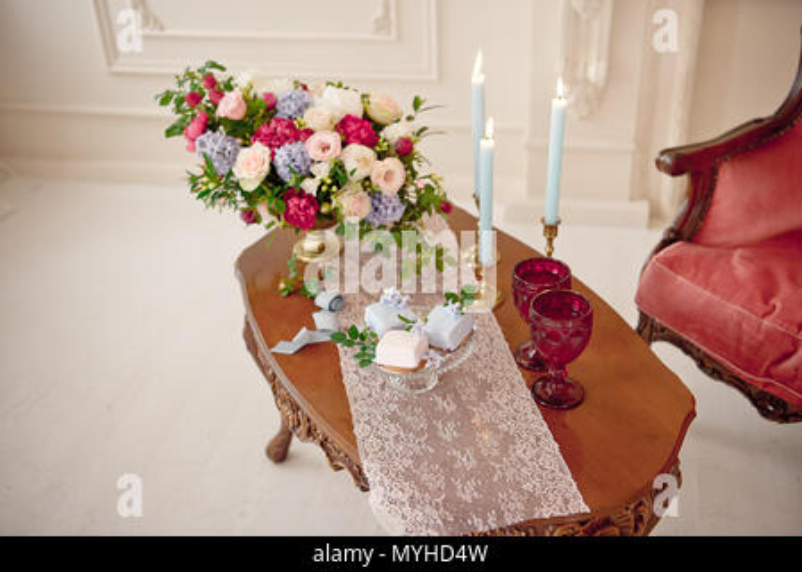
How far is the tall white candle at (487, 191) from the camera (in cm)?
139.8
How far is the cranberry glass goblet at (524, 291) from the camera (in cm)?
139.4
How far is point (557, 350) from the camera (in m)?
1.250
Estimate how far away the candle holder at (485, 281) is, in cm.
156.9
